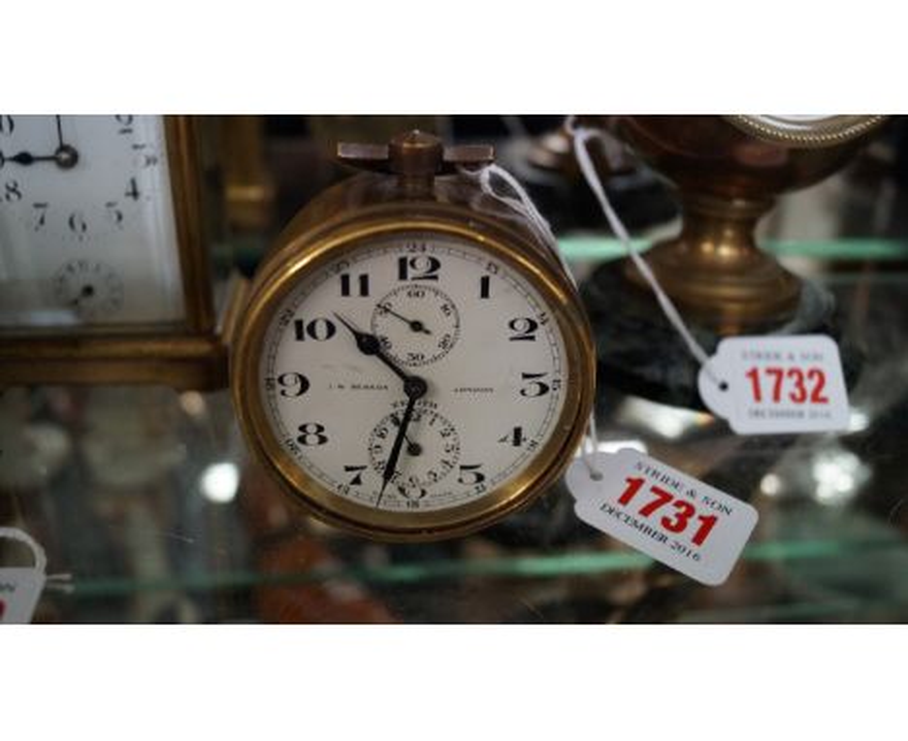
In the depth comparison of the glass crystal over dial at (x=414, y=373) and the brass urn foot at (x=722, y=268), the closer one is the glass crystal over dial.
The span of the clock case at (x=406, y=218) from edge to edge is 87 millimetres.
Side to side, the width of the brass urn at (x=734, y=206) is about 68 millimetres.
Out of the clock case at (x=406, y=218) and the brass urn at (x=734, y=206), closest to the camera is the clock case.
